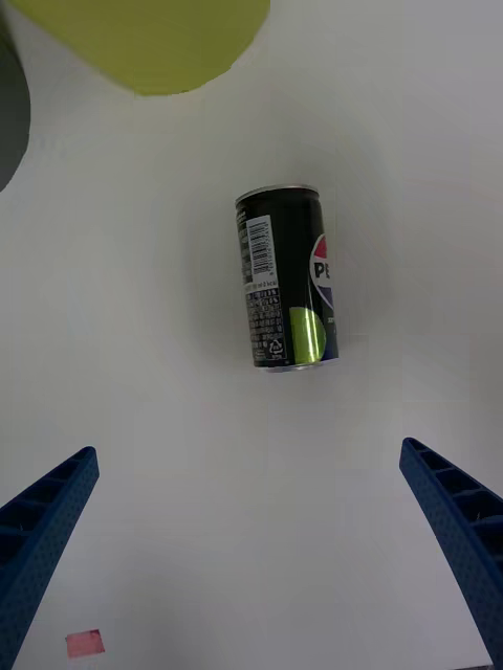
estimated width of the can seen at (287,283) = 0.051m.
the can seen at (287,283) major axis length = 0.103m.
